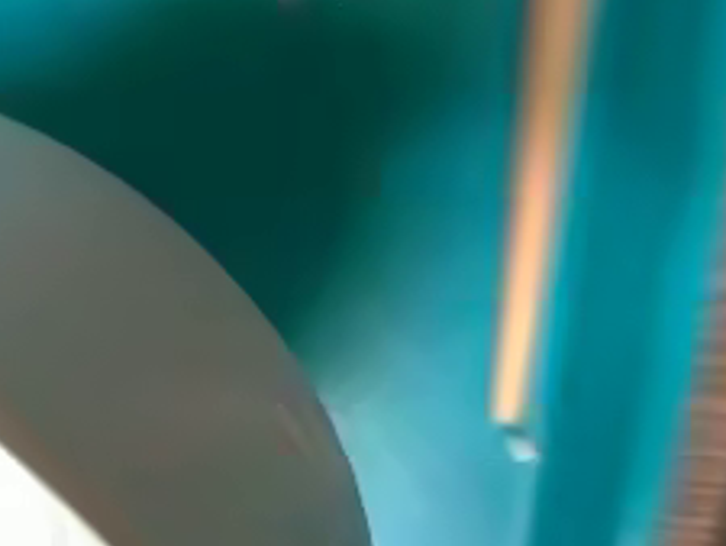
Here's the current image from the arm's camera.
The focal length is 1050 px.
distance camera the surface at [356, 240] 14.8 centimeters
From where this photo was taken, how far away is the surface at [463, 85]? 14.1 centimeters
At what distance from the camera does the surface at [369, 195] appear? 14.6 centimeters
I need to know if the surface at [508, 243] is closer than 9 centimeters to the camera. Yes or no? No
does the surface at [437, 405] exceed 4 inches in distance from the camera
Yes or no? Yes
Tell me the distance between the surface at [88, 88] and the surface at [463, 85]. 5.1 centimeters
